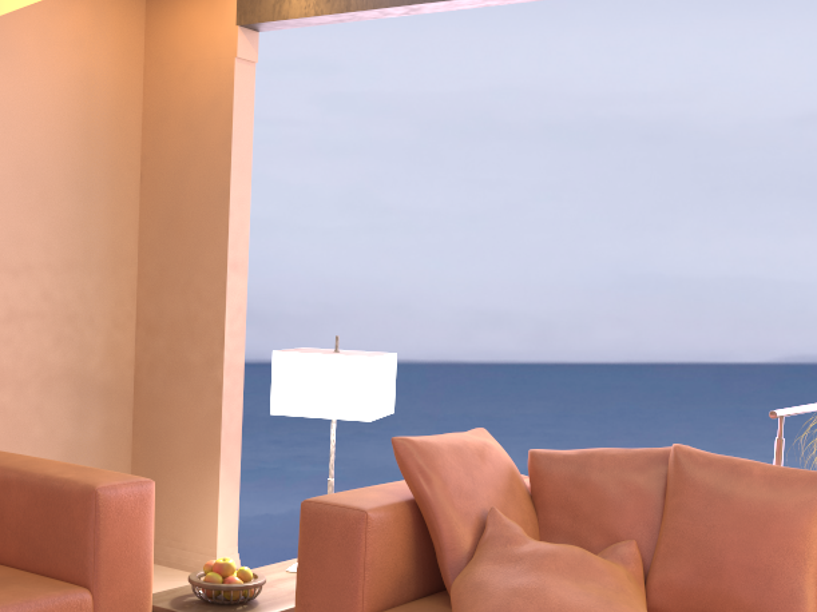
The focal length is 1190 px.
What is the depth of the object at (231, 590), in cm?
360.1
